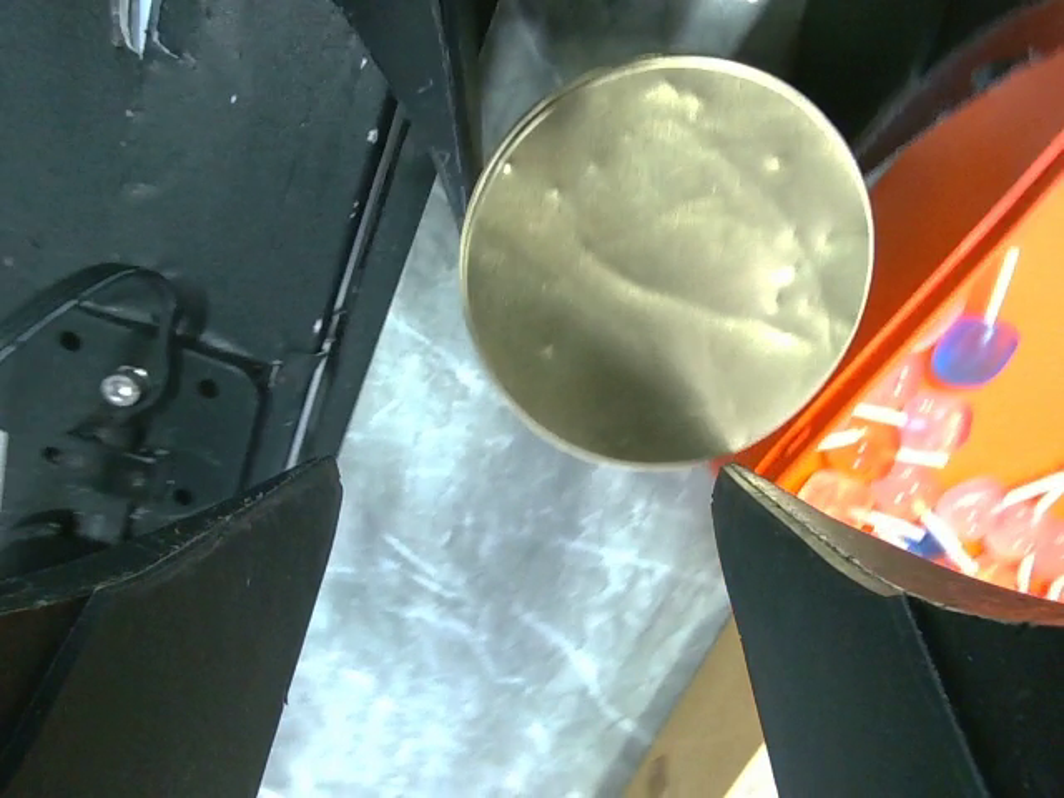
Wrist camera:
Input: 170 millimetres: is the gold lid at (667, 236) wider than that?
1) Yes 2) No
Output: 2) No
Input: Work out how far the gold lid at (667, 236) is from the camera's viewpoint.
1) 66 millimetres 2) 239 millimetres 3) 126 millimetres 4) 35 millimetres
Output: 3) 126 millimetres
